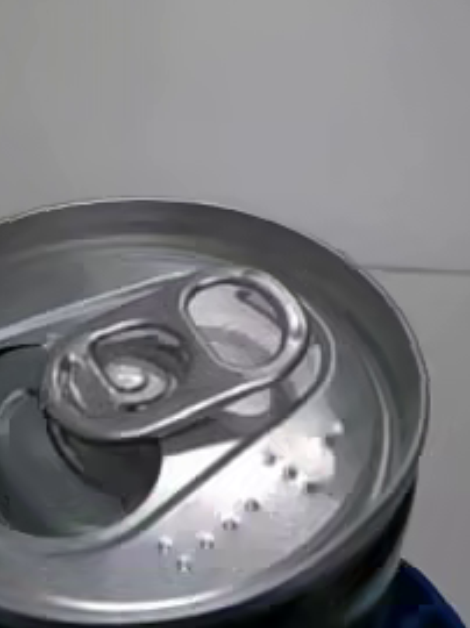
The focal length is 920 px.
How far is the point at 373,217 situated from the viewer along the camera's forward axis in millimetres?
251

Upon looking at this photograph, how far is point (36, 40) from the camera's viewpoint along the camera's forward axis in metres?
0.30

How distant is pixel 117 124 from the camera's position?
27.4 cm

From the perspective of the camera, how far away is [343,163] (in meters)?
0.26

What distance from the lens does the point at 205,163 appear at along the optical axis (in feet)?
0.86

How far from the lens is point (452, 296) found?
0.762 ft

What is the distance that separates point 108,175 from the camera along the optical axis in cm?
25.9

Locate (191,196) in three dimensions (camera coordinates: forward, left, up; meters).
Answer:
(0.254, 0.012, 0.033)

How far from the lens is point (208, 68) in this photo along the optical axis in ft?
0.97

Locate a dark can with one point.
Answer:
(133, 457)
